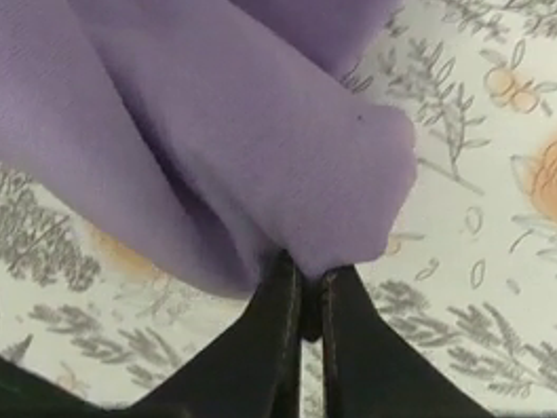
Of the spot at <216, 286> and the spot at <55, 237>, the one sitting further away is the spot at <55, 237>.
The camera sees the spot at <522, 117> at a depth of 10 in.
In camera coordinates, the spot at <136, 343> has a depth of 14 in.
The range from the camera to the spot at <524, 275> is 12 in.
